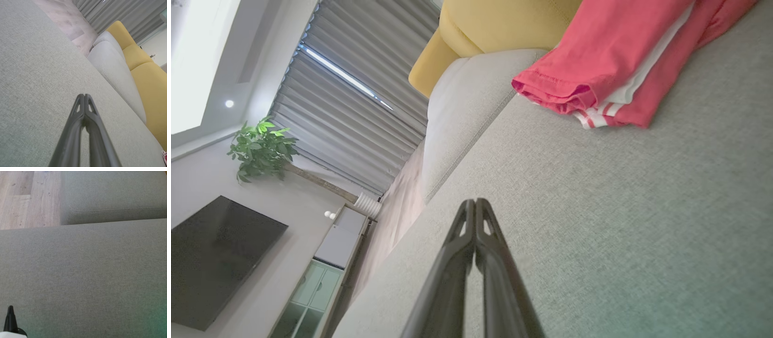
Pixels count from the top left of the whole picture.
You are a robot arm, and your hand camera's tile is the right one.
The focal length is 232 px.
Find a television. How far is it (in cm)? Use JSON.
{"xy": [214, 262], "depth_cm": 182.5}
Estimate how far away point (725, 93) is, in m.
0.132
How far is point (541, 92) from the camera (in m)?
0.232
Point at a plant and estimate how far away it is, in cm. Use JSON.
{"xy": [260, 147], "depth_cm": 268.6}
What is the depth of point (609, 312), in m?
0.128
